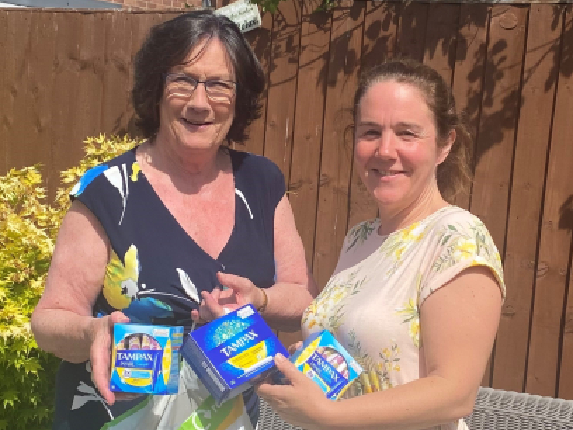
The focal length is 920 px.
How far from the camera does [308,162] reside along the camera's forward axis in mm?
4047

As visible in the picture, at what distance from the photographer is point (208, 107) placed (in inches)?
82.5

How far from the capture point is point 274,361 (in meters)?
1.49

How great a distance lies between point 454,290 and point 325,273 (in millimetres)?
2504

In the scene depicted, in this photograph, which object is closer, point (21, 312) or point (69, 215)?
point (69, 215)

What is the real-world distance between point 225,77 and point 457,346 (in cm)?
89

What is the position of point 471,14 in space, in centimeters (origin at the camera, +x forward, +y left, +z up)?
(364, -73, 79)

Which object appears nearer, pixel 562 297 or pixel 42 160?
pixel 562 297

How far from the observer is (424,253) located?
165cm

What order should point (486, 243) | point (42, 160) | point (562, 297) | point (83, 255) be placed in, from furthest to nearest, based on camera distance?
point (42, 160) > point (562, 297) > point (83, 255) > point (486, 243)

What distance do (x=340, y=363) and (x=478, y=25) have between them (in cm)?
239

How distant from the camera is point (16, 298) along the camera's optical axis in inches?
144

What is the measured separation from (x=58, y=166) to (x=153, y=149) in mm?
2806

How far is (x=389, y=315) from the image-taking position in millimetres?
1621

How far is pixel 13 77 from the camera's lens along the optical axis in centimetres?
503

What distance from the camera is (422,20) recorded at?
3.74m

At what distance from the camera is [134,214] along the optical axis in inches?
80.4

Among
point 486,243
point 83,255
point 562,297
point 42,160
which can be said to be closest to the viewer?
point 486,243

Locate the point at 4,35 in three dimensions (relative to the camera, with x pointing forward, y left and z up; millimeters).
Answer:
(5036, 1521, 966)

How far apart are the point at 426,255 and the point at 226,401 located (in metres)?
0.44

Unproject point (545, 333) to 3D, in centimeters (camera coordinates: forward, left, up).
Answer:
(349, -99, -45)

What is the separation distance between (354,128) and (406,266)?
358mm
